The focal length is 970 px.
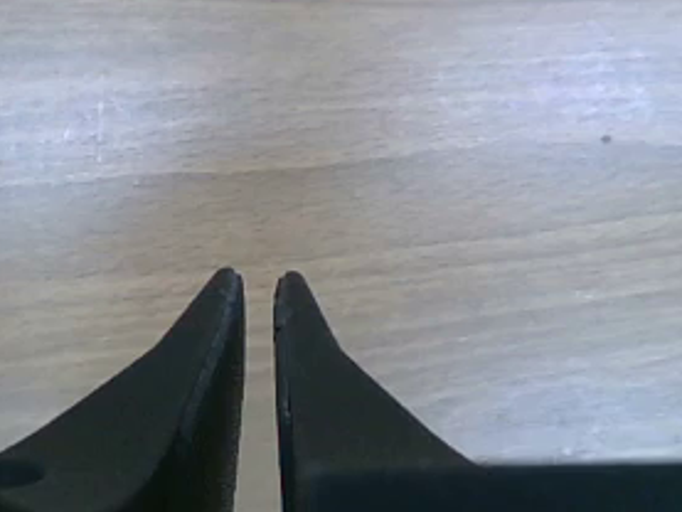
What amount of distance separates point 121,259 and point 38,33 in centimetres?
6.7

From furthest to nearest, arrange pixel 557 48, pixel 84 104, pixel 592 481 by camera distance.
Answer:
pixel 557 48 > pixel 84 104 > pixel 592 481

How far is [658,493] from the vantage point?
3.5 cm

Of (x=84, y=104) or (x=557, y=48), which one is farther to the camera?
(x=557, y=48)

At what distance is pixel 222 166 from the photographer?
27.0 cm

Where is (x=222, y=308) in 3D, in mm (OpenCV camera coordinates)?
(-16, 7, 127)

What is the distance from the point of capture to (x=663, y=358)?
11.67 inches

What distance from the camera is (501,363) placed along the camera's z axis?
11.35 inches

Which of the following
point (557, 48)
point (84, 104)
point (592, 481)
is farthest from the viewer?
point (557, 48)

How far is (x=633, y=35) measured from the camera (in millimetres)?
286

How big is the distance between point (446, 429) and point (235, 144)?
4.06 inches

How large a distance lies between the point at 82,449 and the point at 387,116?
205mm

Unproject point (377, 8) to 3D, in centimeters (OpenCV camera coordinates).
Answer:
(1.0, -7.1, 27.3)

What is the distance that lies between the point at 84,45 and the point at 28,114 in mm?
25

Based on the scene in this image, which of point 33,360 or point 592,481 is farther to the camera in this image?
point 33,360

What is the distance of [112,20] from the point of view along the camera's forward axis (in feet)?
0.856

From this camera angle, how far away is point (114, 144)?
26.4cm

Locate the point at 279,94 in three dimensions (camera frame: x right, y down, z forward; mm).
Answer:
(-18, -46, 270)

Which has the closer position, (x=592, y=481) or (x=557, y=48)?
(x=592, y=481)

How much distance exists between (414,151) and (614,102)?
62 mm

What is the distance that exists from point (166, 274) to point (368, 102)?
7.5 centimetres

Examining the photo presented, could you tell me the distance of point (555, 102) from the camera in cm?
28.4

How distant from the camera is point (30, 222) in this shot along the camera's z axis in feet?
0.861
